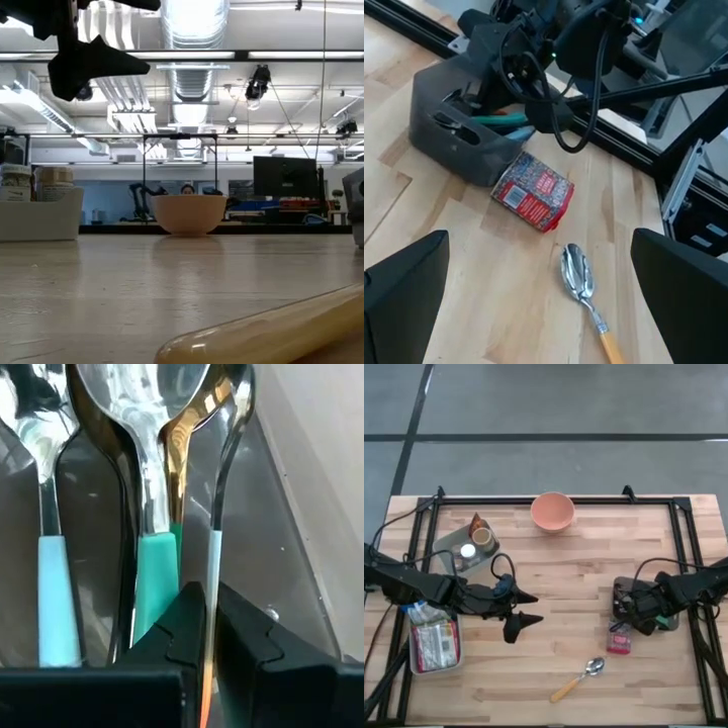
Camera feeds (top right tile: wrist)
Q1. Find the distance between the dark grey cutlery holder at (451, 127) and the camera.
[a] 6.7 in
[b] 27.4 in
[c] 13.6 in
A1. [c] 13.6 in

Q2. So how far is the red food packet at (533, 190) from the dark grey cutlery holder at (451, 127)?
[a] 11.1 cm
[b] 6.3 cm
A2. [a] 11.1 cm

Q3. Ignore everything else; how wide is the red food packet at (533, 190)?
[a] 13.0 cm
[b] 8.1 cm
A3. [b] 8.1 cm

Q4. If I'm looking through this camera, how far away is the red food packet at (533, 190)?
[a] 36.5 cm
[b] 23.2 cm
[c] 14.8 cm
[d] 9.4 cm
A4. [a] 36.5 cm

